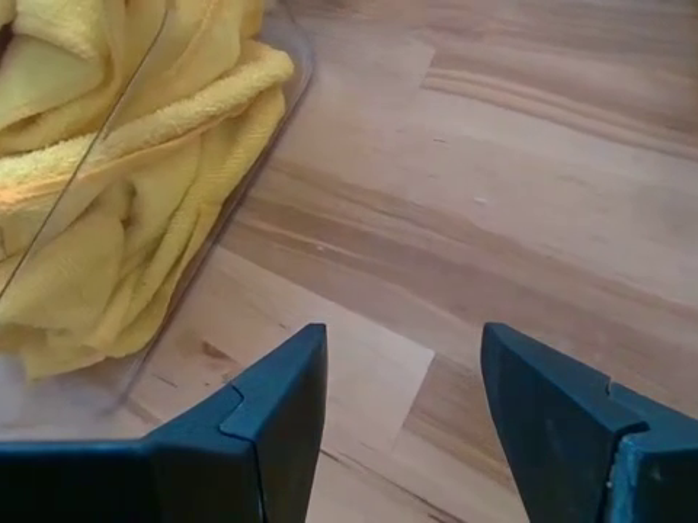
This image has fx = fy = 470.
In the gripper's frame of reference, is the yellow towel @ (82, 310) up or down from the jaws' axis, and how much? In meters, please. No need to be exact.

down: 0.04 meters

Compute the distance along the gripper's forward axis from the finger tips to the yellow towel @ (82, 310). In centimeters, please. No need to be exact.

9 centimeters

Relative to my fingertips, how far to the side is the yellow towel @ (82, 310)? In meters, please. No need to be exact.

left: 0.14 meters

